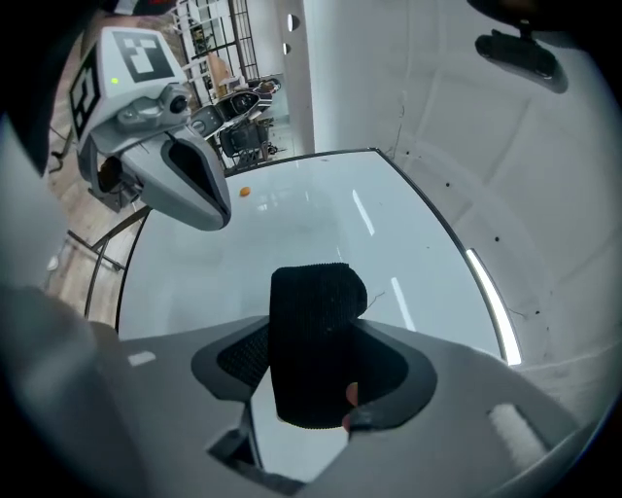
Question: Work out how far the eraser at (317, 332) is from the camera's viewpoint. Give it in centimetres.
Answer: 9.3 cm or so.

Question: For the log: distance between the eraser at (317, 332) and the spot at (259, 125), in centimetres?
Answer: Straight line: 362.7 cm.

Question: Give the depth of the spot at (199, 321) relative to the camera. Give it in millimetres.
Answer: The depth is 205 mm.

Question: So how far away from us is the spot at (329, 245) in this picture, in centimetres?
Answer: Its depth is about 26.8 cm.

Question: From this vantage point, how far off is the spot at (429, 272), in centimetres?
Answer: 22.9 cm from the camera.

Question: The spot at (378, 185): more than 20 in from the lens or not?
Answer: No

